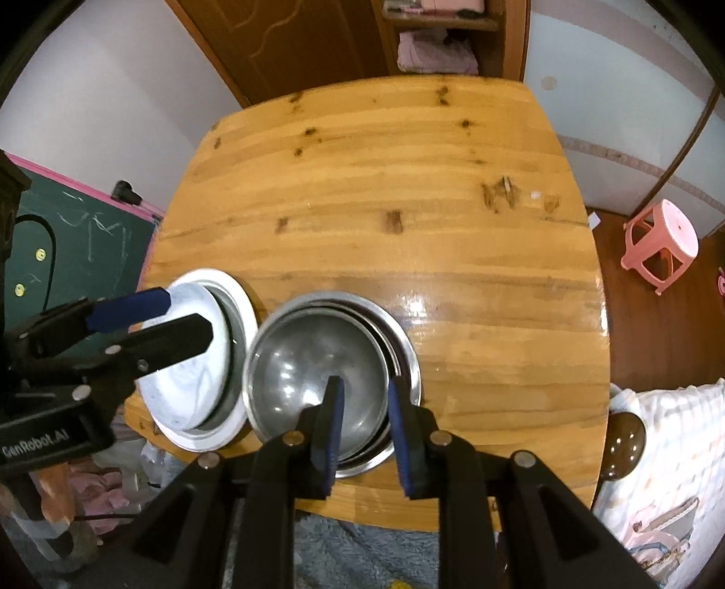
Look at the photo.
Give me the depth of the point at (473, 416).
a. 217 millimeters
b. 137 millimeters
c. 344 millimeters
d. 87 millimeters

a.

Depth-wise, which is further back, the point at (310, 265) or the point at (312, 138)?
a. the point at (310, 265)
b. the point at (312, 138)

b.

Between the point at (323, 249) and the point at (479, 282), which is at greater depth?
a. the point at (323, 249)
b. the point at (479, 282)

a.

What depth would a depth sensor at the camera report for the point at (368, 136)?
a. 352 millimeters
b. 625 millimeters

a.

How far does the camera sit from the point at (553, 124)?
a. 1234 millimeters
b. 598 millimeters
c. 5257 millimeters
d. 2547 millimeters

b.

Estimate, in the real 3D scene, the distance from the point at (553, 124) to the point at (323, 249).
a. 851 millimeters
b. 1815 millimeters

a.

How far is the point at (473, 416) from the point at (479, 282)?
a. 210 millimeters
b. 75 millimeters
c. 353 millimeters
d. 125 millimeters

d.

